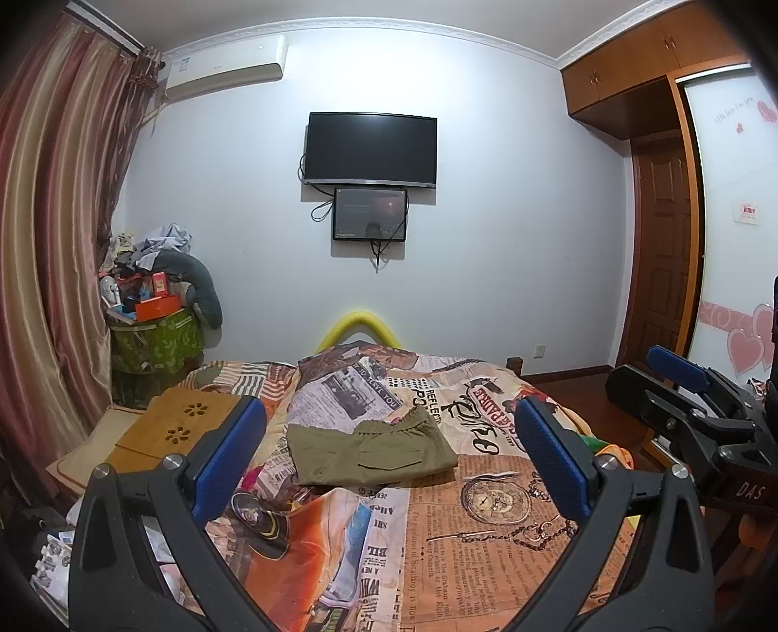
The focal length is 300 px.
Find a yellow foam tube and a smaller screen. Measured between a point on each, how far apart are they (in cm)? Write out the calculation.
Yellow foam tube: at (357, 318), depth: about 170.7 cm
Smaller screen: at (370, 213), depth: about 153.2 cm
Difference across the image: about 57.1 cm
Depth difference = 170.7 - 153.2 = 17.5 cm
Distance = sqrt(difference across the image^2 + depth difference^2) = sqrt(57.1^2 + 17.5^2) = 59.7 cm
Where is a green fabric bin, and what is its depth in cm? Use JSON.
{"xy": [154, 340], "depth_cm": 114.7}
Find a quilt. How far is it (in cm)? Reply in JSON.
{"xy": [486, 525], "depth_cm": 36.1}
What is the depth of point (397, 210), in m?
1.547
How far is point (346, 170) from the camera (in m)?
1.467
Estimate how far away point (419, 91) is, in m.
1.449
